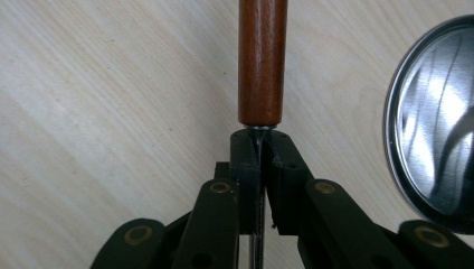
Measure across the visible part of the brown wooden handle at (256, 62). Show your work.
Actual span ≈ 1.5 cm
Edge pixels: (239, 62), (283, 63)
Span in the image = sqrt((283 - 239)^2 + (63 - 62)^2) = 44 px
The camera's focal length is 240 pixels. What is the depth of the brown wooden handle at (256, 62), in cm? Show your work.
Depth = focal length * actual span / span in the image = 240 * 1.5 / 44 = 8.2 cm
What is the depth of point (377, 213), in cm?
15.7
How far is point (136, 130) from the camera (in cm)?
12.7
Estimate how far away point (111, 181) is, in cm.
12.7
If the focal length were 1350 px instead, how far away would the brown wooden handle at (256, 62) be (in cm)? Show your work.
Depth = focal length * actual span / span in the image = 1350 * 1.5 / 44 = 46.0 cm
